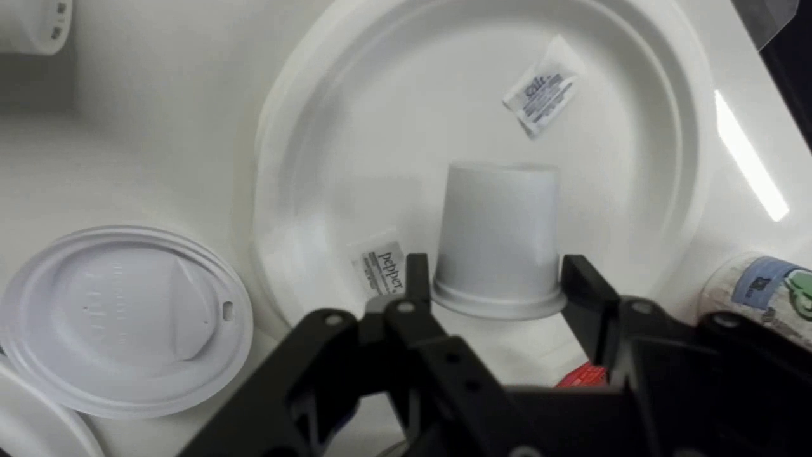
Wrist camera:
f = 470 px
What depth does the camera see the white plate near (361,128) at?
8.0 inches.
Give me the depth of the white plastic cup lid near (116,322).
8.1 inches.
